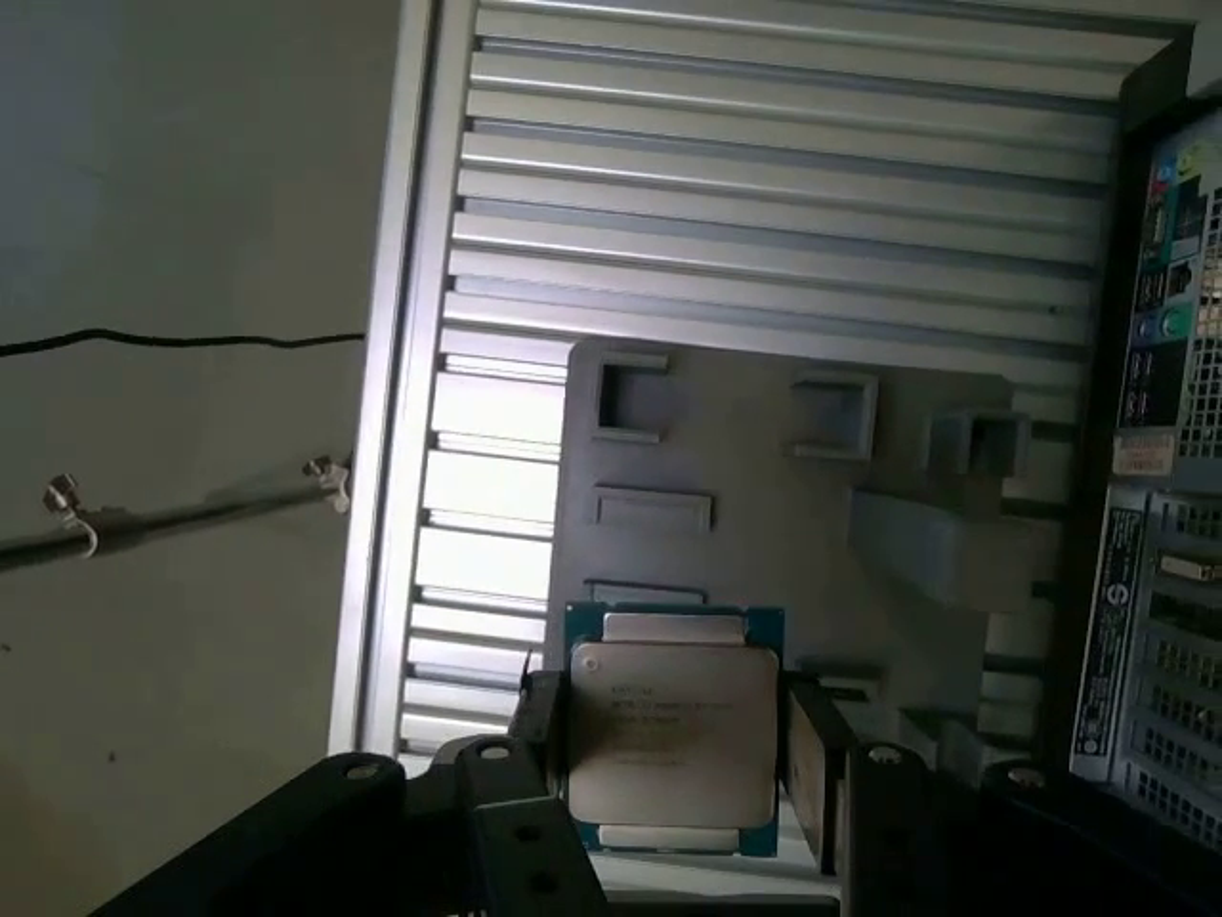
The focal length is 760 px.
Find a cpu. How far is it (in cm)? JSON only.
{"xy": [673, 736], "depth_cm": 15.5}
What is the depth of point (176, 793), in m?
1.291
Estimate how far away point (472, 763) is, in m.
0.112
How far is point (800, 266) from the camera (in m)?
0.371
